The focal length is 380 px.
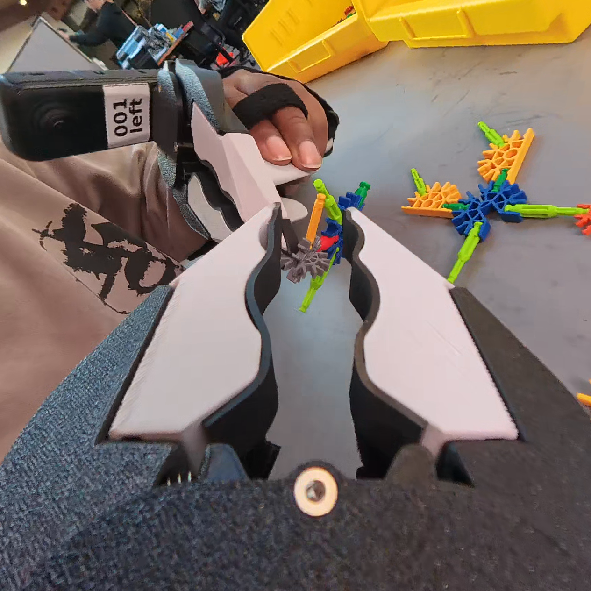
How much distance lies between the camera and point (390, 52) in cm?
38.3

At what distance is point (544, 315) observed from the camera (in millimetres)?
154

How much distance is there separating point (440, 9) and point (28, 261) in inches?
14.80

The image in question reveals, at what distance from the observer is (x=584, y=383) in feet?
0.442

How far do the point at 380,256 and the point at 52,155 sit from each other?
0.688ft

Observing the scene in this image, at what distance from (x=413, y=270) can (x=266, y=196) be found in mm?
87

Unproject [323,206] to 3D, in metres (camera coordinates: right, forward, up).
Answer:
(0.012, 0.152, 0.039)

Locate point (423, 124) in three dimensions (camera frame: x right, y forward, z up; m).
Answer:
(0.103, 0.277, 0.138)

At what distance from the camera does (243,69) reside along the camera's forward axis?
0.239m

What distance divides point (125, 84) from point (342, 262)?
0.583 feet

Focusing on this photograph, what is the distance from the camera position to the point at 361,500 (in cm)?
5.4

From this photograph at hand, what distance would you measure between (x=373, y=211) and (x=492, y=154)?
86mm

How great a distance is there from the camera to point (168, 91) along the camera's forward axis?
20.9 cm

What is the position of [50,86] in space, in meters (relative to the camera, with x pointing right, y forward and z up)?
(-0.128, 0.192, 0.112)

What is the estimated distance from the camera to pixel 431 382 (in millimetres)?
73

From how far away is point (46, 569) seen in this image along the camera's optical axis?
5.1 cm

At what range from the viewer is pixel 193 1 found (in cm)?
387.3

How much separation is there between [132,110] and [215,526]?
251 millimetres
